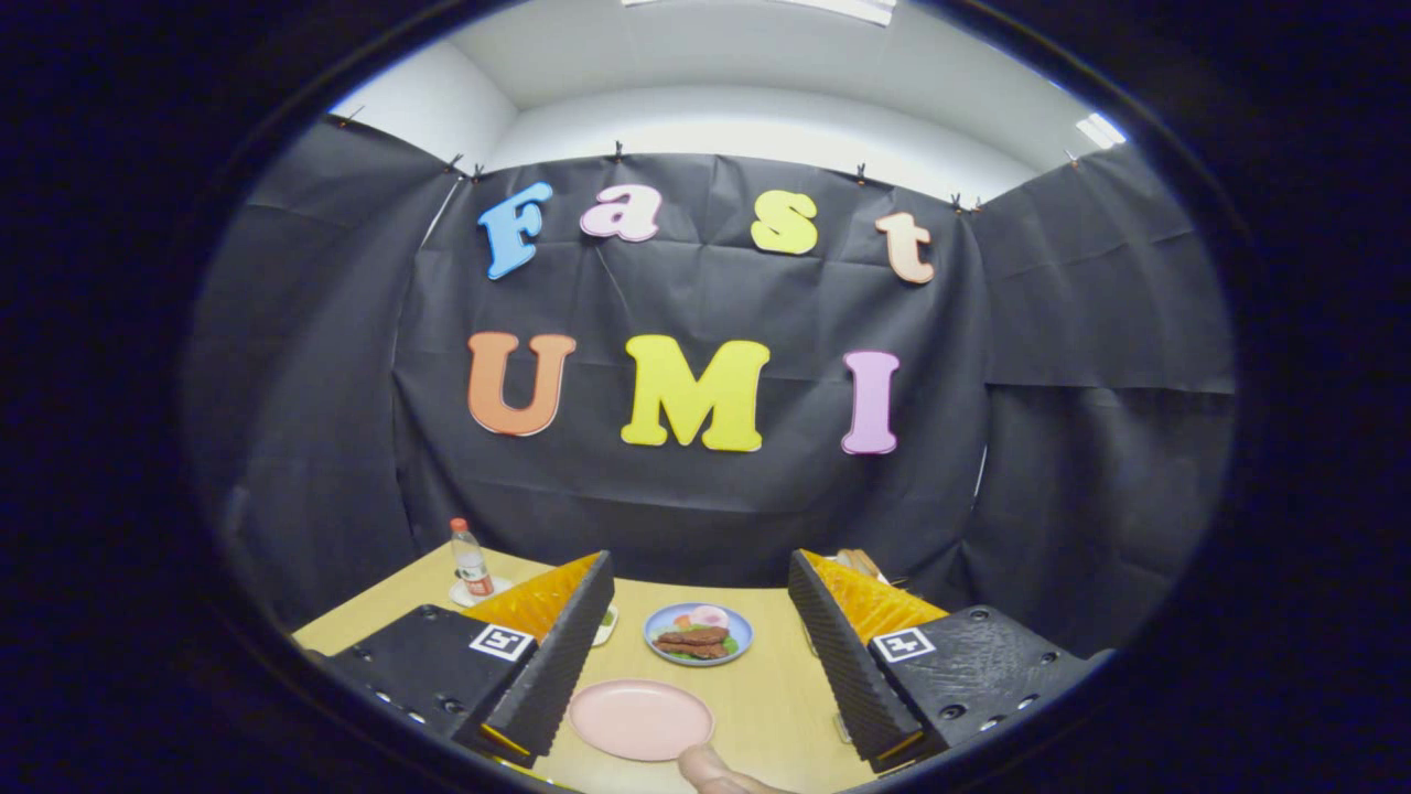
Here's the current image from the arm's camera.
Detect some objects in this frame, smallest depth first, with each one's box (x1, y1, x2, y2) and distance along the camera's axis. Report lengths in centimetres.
plastic bottle: [450, 517, 494, 599], 46.4 cm
blue plate: [644, 602, 754, 667], 56.6 cm
orange letter: [467, 332, 575, 436], 83.2 cm
blue letter: [478, 182, 552, 280], 85.8 cm
pink letter: [842, 351, 900, 454], 87.4 cm
yellow letter: [621, 335, 769, 452], 87.8 cm
pink letter: [580, 184, 663, 243], 88.5 cm
orange letter: [875, 213, 935, 283], 90.8 cm
yellow letter: [751, 190, 818, 255], 91.0 cm

